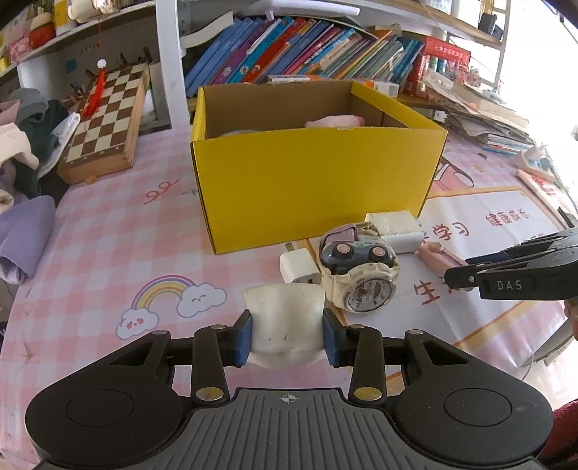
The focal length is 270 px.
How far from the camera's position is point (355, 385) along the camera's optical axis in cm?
6.4

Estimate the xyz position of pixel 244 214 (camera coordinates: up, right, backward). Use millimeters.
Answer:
(30, -40, -231)

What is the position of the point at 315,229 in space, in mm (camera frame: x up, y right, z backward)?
(21, 25, -268)

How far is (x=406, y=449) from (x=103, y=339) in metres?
0.240

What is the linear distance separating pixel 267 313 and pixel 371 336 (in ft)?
0.199

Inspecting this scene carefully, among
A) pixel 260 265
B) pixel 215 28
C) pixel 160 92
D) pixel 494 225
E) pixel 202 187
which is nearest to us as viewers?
pixel 202 187

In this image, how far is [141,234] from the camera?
0.899 feet

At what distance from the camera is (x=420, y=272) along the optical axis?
0.248 m

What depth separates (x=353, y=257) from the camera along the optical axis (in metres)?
0.208

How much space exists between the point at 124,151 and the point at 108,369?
399 mm

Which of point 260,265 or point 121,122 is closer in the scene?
point 260,265

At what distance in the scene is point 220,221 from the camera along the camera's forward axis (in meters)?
0.228

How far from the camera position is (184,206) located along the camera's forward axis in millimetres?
308

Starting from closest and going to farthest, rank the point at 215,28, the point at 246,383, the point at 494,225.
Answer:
the point at 246,383, the point at 494,225, the point at 215,28

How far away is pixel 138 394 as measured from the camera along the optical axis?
54mm

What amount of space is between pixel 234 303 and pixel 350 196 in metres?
0.144

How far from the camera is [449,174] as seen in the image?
0.398 m

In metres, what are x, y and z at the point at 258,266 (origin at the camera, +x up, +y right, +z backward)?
(-0.016, -0.030, -0.248)

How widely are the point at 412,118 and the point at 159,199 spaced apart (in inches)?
12.91

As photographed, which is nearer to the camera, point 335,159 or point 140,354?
point 140,354

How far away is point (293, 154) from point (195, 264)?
13.7cm

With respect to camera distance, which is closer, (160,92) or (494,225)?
(494,225)

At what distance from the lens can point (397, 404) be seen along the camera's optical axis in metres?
0.054
